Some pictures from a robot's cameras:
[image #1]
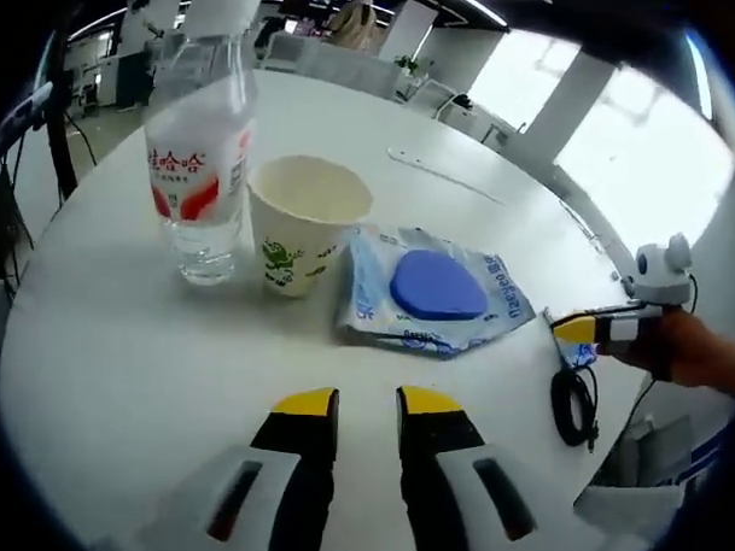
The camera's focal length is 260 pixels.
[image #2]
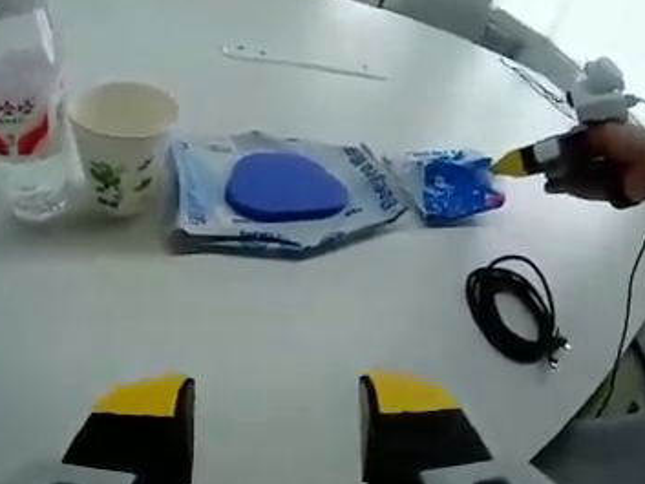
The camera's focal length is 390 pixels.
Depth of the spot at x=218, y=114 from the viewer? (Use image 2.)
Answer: From where the picture was taken, the spot at x=218, y=114 is about 0.381 m away.
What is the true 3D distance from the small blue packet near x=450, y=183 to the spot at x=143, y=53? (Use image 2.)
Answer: The Euclidean distance from the small blue packet near x=450, y=183 to the spot at x=143, y=53 measures 0.409 m.
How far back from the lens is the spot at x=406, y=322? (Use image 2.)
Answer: Looking through the camera, the spot at x=406, y=322 is about 0.291 m away.
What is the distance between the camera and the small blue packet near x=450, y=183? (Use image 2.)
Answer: The distance between the camera and the small blue packet near x=450, y=183 comes out to 0.399 m.
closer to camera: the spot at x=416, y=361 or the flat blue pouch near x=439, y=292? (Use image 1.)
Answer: Out of the spot at x=416, y=361 and the flat blue pouch near x=439, y=292, closest to the camera is the spot at x=416, y=361.
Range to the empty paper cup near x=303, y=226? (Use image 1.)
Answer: The empty paper cup near x=303, y=226 is at a depth of 0.121 m.
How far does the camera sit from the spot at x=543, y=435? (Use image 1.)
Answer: The spot at x=543, y=435 sits 0.175 m from the camera.
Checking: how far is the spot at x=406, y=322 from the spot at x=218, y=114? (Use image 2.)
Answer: The actual distance between the spot at x=406, y=322 and the spot at x=218, y=114 is close to 0.278 m.
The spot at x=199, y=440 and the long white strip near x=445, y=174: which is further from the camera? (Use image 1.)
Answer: Of the spot at x=199, y=440 and the long white strip near x=445, y=174, the more remote from the camera is the long white strip near x=445, y=174.
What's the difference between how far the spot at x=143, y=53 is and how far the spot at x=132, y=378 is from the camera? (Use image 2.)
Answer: The front-to-back separation from the spot at x=132, y=378 back to the spot at x=143, y=53 is 0.227 m.
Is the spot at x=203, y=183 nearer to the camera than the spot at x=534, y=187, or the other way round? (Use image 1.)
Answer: In the comparison between the spot at x=534, y=187 and the spot at x=203, y=183, the closer to the camera is the spot at x=203, y=183.
